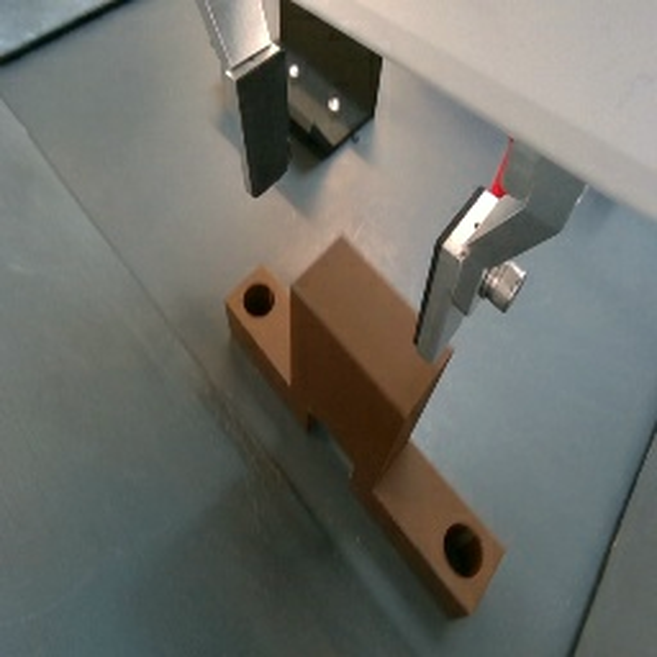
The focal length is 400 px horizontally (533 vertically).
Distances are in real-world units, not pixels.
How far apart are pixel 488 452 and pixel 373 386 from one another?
134 millimetres

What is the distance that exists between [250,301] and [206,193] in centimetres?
10.4

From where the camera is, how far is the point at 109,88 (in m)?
0.365

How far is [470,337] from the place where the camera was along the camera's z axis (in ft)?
0.911

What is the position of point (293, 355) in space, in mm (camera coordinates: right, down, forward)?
(-13, 10, 197)

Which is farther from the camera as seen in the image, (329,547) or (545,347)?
(545,347)

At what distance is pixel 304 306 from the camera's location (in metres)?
0.162

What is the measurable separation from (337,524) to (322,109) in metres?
0.264

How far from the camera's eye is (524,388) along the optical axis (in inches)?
10.38

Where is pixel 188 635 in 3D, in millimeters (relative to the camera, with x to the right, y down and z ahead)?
(-47, 81, 139)

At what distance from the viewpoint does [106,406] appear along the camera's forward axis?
0.185 metres

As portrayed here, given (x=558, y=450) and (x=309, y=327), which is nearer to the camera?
(x=309, y=327)

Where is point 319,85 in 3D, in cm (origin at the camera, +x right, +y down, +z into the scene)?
(-0.2, -16.8, 36.9)

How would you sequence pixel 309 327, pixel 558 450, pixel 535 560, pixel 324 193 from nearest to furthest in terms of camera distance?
1. pixel 309 327
2. pixel 535 560
3. pixel 558 450
4. pixel 324 193

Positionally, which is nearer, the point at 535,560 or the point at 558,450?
the point at 535,560

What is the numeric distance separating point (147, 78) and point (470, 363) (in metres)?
0.343

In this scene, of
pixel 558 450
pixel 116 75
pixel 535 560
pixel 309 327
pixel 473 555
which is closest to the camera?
pixel 309 327

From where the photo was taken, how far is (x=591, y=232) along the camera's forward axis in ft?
1.056

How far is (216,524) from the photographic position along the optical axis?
0.587 ft

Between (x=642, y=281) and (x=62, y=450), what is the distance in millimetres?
384

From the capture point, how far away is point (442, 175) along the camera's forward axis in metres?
0.340

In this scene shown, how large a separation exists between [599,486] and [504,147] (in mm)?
226

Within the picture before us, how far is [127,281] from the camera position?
0.871 ft
